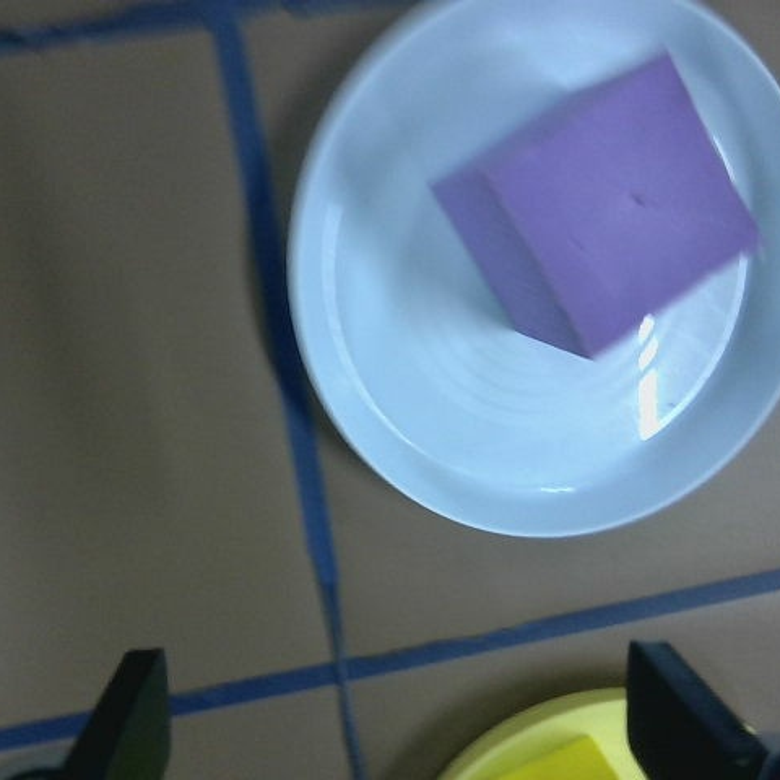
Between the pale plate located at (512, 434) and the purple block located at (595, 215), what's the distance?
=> 10.1 cm.
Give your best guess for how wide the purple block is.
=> 7.8 cm.
